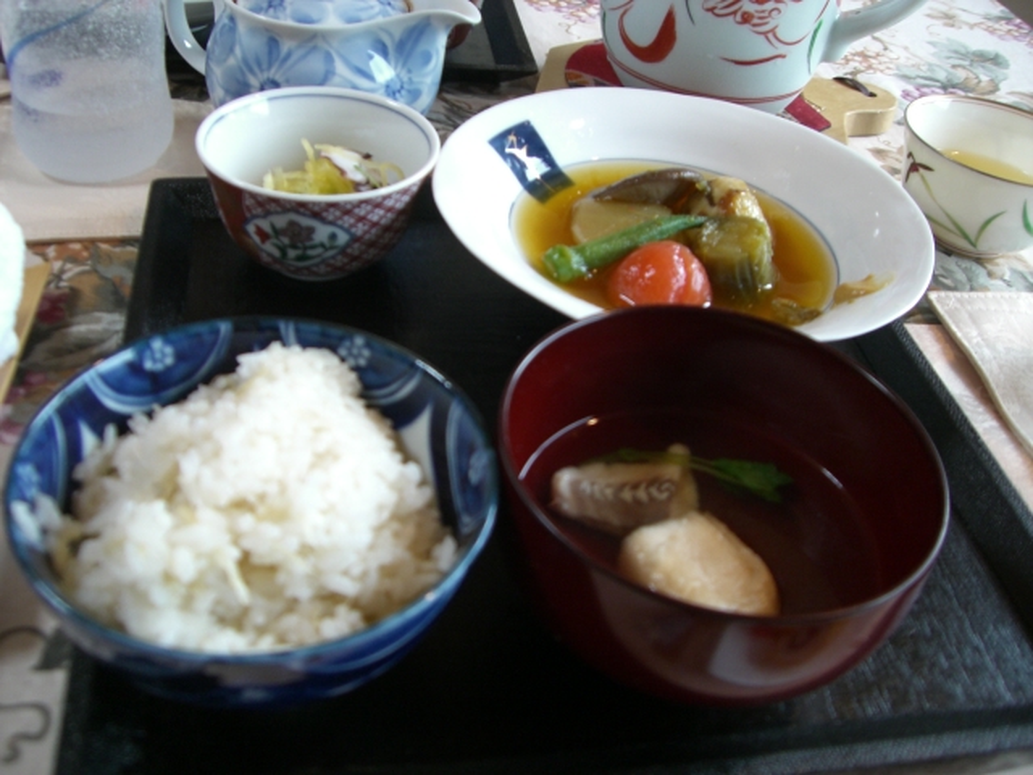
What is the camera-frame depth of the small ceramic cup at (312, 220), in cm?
46.5
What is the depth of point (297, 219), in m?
0.438
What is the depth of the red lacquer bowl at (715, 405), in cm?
33.0
